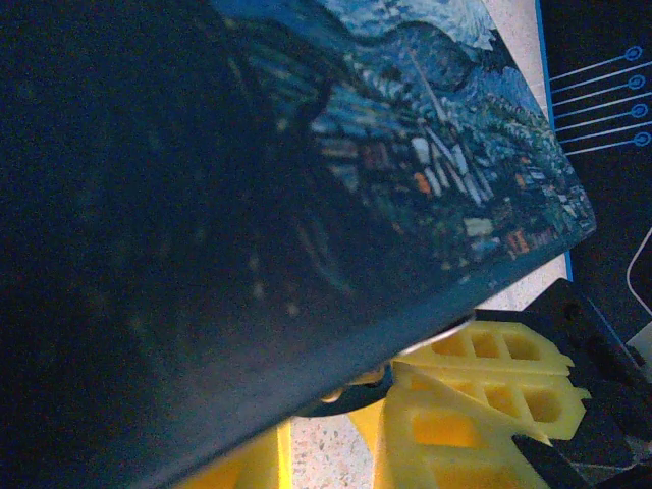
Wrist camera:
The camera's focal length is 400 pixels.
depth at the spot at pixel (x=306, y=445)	0.170 metres
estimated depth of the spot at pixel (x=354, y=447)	0.192 metres
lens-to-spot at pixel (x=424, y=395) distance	0.075 metres
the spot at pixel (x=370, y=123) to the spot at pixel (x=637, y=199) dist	0.615 metres
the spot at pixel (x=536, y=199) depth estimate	0.086 metres
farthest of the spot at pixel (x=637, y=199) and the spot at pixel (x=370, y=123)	the spot at pixel (x=637, y=199)
